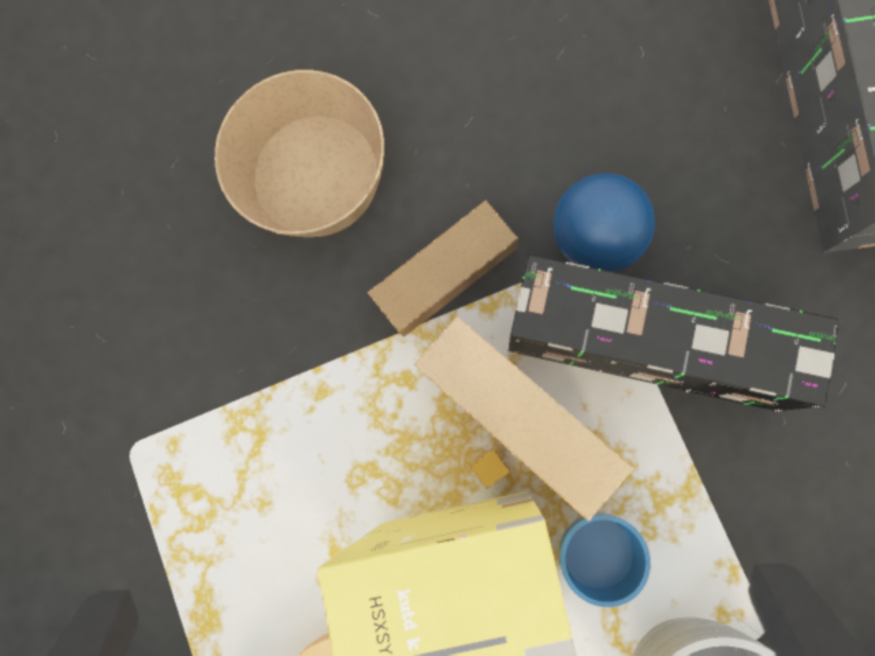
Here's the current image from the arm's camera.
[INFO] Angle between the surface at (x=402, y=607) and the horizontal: 0 deg
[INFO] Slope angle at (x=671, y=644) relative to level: 89 deg
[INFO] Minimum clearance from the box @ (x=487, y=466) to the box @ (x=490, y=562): 0.4 in
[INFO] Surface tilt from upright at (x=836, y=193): 0 deg
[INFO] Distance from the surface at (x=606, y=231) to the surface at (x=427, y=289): 4.5 in
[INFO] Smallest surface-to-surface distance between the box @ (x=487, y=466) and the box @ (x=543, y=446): 0.2 in
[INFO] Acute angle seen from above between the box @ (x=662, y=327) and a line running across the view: 13 deg
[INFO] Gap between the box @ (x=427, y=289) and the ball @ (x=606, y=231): 0.9 in
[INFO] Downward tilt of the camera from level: 80 deg
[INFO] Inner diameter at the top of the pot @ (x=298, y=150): 4.2 in
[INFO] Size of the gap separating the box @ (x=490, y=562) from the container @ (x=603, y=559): 0.3 in
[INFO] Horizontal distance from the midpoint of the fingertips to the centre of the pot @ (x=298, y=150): 9.2 in
